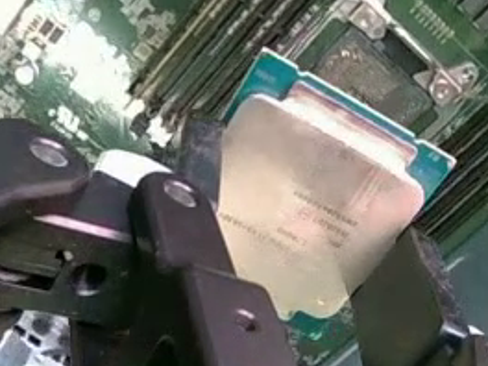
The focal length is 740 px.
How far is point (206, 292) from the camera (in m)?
0.087
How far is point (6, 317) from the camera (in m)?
0.100
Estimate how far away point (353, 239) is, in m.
0.152
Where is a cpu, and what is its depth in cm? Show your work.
Pixel: (320, 202)
Edges: (219, 145), (387, 249)
Apparent span = sqrt((387 - 219)**2 + (249 - 145)**2) = 198 px
True span ~ 4.1 cm
Distance = focal length * true span / apparent span = 740 * 4.1 / 198 = 15.3 cm
